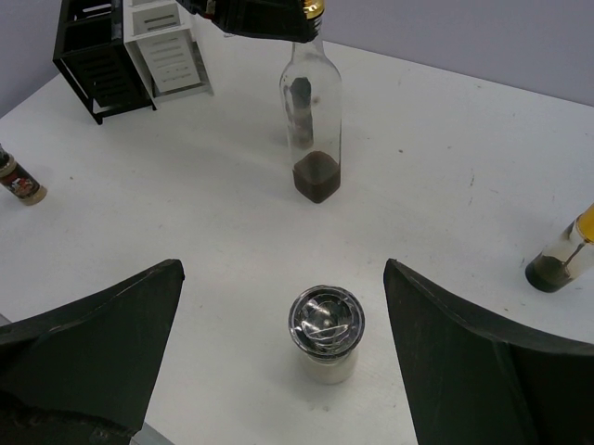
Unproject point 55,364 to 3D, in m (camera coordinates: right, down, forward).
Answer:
(-0.048, 0.027, 0.072)

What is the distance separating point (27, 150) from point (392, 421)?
2.347 ft

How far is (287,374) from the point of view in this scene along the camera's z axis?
1.321 feet

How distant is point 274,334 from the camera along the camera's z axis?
0.428 metres

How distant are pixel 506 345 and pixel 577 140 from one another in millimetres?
628

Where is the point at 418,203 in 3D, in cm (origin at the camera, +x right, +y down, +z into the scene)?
(16.9, -3.4, 50.6)

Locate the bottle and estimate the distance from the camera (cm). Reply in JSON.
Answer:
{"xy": [311, 111], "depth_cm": 38.9}

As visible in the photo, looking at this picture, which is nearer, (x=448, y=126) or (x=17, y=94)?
(x=448, y=126)

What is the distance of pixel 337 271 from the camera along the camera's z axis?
0.463 m

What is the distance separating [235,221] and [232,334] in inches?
6.33

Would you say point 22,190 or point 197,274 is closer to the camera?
point 197,274

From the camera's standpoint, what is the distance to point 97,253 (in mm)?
508

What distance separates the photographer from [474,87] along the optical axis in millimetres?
618

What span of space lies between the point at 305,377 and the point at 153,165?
1.334 feet

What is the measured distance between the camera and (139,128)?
637 mm

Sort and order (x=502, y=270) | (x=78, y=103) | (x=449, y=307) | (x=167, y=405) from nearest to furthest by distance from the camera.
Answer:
(x=449, y=307) < (x=167, y=405) < (x=502, y=270) < (x=78, y=103)

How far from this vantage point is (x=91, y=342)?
0.277ft

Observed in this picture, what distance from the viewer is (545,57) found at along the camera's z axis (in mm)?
560
